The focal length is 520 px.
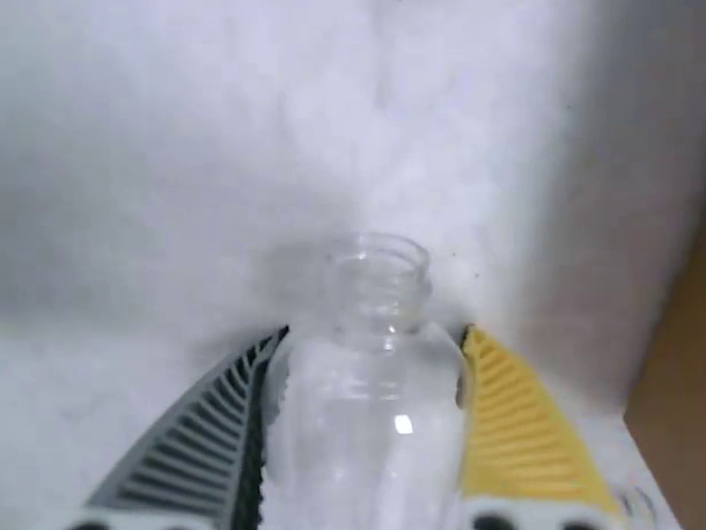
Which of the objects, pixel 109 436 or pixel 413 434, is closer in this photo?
pixel 413 434

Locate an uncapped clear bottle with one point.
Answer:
[367,394]

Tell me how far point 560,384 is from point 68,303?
0.410ft

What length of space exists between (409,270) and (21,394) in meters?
0.105

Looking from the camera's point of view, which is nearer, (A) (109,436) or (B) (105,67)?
(B) (105,67)

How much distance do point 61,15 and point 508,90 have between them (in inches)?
3.32

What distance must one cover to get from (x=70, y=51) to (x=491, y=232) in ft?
0.301

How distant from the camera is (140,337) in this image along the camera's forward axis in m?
0.127

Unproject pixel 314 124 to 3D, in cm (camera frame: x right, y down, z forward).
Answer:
(-0.8, -2.9, 10.6)

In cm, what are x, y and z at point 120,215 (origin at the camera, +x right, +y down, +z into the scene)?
(-4.9, -1.0, 11.2)

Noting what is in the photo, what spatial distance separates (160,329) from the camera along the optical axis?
126mm

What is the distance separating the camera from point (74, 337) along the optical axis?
12.7 centimetres

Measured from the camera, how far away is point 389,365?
103mm

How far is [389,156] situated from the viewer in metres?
0.110

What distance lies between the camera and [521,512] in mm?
77

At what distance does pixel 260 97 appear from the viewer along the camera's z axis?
4.02 inches

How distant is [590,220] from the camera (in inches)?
4.66
